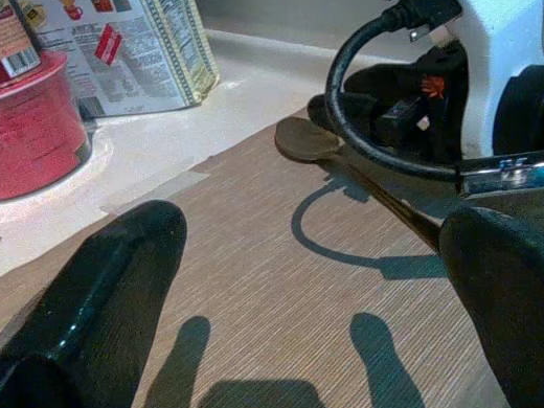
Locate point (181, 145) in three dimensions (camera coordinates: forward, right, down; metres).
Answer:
(0.365, -0.078, -0.051)

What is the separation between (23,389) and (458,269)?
0.284ft

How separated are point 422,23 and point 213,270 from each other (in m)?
0.159

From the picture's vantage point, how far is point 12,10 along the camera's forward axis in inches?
11.78

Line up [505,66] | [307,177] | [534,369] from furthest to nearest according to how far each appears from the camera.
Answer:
[307,177], [505,66], [534,369]

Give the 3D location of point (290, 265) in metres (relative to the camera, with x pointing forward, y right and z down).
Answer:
(0.229, 0.010, 0.033)

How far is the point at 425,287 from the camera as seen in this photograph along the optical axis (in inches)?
8.02

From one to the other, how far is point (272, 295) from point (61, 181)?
0.770ft

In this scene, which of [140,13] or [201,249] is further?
[140,13]

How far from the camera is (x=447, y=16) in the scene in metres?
0.150

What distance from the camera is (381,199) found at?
255 mm

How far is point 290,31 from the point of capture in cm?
41.5

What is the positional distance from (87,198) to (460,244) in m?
0.295

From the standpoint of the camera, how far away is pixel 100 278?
6.7 centimetres

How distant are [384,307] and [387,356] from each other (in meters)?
0.025

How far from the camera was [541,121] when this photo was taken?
155mm

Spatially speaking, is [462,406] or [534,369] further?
[462,406]

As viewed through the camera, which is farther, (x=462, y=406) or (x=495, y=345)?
(x=462, y=406)

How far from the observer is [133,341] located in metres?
0.076

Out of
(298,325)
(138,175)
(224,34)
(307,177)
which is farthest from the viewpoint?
(224,34)

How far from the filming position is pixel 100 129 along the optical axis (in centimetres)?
42.9

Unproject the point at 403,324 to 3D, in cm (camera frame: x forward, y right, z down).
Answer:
(19.0, 5.9, 5.4)

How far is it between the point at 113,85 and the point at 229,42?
15.1 centimetres
